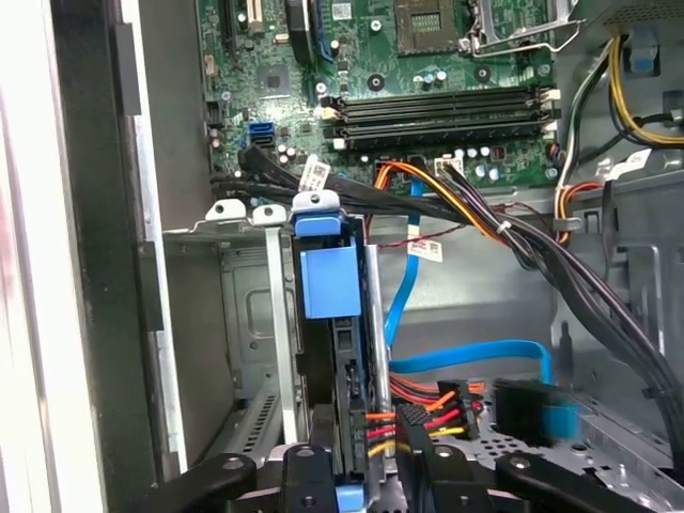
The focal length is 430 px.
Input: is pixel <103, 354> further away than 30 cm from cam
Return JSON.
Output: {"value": false}
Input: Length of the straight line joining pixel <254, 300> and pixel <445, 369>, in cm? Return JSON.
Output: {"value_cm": 15.3}
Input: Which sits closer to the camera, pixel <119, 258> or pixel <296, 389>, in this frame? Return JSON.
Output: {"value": "pixel <119, 258>"}
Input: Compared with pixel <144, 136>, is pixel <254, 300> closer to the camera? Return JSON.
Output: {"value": false}
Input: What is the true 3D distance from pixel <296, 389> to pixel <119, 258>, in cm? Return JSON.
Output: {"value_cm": 8.1}
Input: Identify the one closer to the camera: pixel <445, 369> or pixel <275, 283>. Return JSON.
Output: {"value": "pixel <275, 283>"}
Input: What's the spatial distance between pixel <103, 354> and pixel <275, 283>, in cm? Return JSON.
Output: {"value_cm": 6.4}
